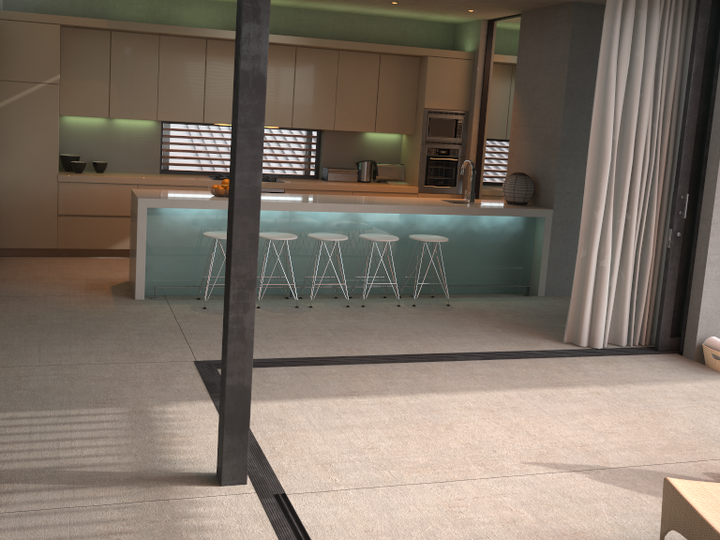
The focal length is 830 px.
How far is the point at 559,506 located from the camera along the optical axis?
12.9ft

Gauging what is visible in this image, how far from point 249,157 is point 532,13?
615cm

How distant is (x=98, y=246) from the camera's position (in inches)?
355

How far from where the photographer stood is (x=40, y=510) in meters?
3.47

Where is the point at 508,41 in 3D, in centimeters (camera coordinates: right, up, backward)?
(195, 300, -1085)

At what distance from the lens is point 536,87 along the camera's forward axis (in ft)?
28.7

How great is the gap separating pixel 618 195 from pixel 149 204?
3.90 m

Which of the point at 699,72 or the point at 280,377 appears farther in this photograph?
the point at 699,72

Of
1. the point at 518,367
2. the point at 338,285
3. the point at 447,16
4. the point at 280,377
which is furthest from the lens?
the point at 447,16

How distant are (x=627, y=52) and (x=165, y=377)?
419cm

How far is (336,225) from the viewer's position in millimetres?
7903

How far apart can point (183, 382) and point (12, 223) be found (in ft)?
14.8

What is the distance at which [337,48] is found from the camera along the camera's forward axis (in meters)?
9.53

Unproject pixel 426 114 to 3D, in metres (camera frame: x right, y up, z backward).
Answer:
(0.80, 1.88, -10.00)

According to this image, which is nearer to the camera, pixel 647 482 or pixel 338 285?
pixel 647 482

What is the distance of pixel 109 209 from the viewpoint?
898 cm

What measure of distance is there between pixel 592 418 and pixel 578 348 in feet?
5.23

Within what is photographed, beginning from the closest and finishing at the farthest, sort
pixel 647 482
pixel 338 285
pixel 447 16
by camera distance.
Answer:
1. pixel 647 482
2. pixel 338 285
3. pixel 447 16

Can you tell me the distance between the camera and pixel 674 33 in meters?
6.50

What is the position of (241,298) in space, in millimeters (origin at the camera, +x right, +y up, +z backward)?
(-528, -127, -3675)

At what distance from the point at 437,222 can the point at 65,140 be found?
4366 millimetres

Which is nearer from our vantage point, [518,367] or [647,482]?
[647,482]

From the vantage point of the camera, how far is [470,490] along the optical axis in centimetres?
403
